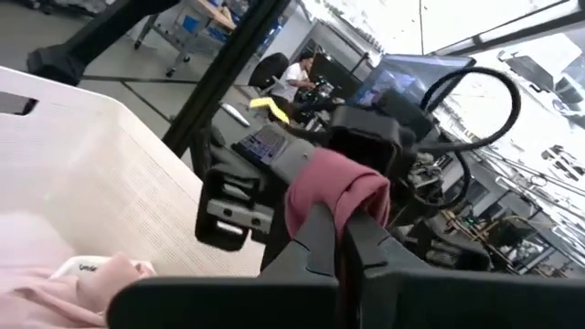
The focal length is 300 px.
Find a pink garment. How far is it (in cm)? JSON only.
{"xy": [335, 182], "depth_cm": 10.3}
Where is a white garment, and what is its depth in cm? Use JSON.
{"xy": [291, 74], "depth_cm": 431.9}
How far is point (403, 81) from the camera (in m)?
0.955
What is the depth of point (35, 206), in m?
0.434
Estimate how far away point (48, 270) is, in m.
0.385
